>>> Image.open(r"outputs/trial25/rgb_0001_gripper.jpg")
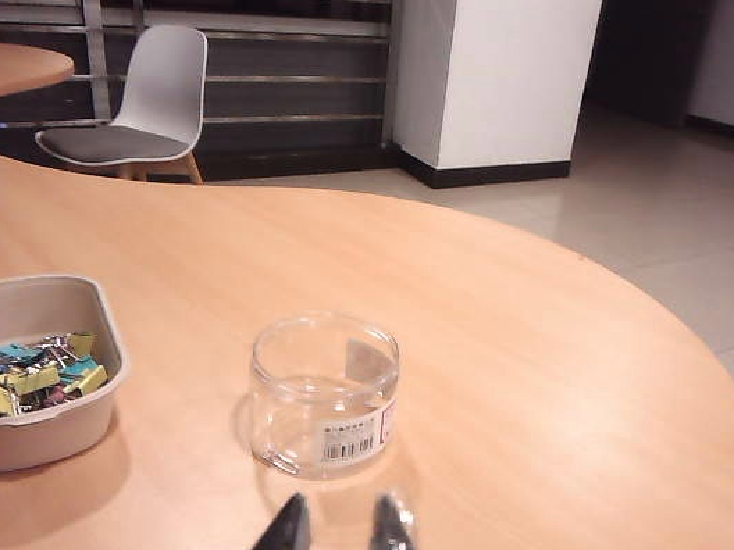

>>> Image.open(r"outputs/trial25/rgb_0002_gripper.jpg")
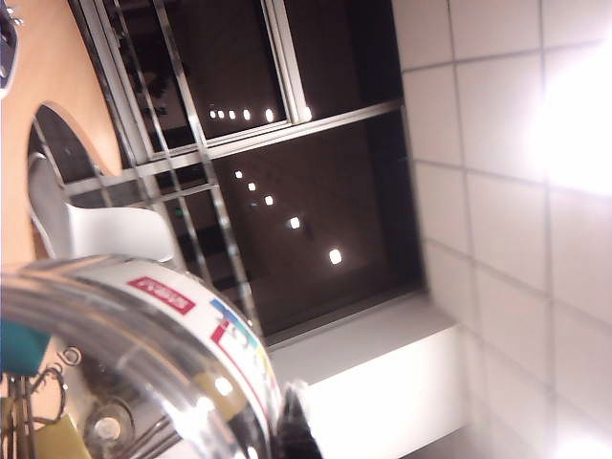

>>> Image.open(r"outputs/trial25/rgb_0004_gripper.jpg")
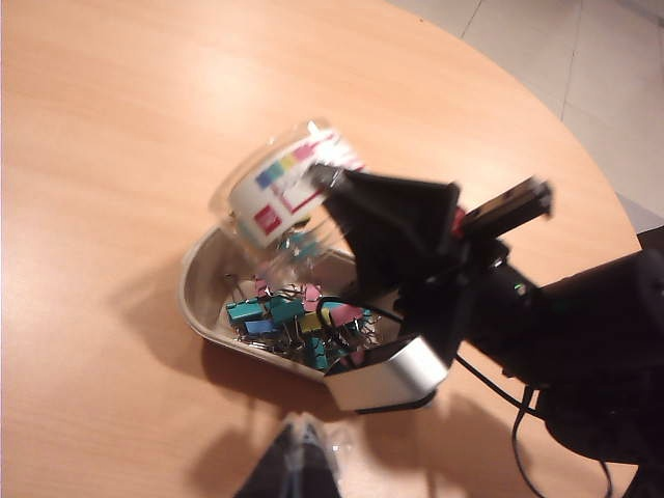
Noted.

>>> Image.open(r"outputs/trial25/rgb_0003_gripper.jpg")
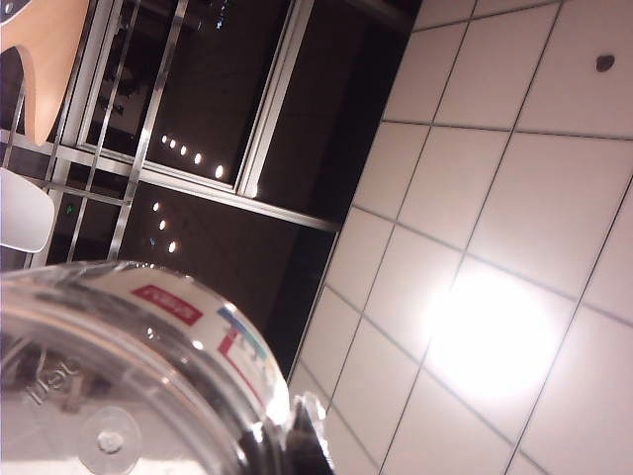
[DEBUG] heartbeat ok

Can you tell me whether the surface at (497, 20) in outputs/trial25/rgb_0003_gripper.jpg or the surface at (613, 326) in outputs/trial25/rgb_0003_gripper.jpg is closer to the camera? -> The surface at (613, 326) in outputs/trial25/rgb_0003_gripper.jpg
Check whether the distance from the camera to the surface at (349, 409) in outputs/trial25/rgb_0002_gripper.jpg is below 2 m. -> Nope
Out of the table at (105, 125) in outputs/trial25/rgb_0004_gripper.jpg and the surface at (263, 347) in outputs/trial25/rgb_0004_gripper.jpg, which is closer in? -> The surface at (263, 347) in outputs/trial25/rgb_0004_gripper.jpg
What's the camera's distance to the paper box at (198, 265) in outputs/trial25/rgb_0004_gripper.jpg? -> 0.356 m
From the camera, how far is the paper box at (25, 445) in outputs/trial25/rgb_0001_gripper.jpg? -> 0.386 m
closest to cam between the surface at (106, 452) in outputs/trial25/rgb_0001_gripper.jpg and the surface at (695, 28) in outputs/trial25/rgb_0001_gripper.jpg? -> The surface at (106, 452) in outputs/trial25/rgb_0001_gripper.jpg
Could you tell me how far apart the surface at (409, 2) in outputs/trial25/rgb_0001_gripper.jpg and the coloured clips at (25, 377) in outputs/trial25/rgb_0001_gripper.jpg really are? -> 3.303 m
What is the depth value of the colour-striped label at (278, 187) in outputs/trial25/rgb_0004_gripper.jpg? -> 0.260 m
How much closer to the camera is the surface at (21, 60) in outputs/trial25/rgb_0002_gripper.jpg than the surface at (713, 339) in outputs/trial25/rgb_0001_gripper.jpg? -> 1.403 m
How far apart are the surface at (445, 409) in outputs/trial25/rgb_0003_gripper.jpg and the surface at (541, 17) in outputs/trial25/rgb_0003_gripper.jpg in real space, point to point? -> 1.714 m
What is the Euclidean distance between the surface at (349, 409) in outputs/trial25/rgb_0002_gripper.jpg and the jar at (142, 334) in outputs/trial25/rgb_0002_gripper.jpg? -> 3.046 m
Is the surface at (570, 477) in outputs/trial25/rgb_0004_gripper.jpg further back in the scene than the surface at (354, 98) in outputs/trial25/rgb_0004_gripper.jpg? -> Nope
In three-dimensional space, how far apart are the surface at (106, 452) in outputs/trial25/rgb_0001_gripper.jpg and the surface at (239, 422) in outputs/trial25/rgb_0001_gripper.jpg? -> 0.086 m
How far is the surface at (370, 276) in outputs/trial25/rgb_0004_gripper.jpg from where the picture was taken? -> 0.283 m
